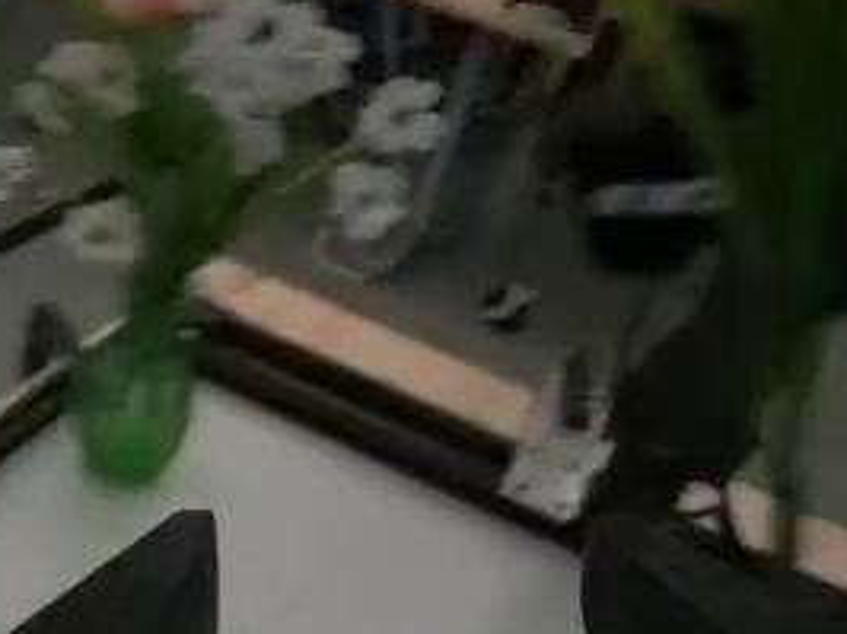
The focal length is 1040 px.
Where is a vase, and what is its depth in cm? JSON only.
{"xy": [132, 380], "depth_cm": 60.4}
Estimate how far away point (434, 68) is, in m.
3.69
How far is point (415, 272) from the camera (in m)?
3.04
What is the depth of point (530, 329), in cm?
288.0
